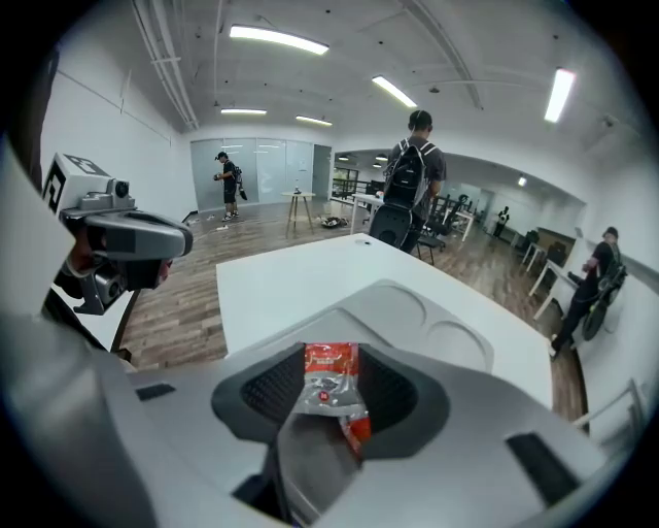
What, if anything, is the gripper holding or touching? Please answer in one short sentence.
The gripper is holding a shiny red and silver packet.
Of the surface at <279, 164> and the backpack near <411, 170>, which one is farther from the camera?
The surface at <279, 164>
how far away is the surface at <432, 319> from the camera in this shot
0.171 metres
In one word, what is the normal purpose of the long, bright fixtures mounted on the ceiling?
Lighting
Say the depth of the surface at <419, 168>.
0.937 metres
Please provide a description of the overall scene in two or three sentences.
The photo shows a large indoor room with white walls, a wood-look floor and bright ceiling lights, seen through a wide-angle lens. A white table stands in front of the camera, with a gripper in the foreground. Several people wearing dark clothing are standing around the room, with other tables and chairs further back.
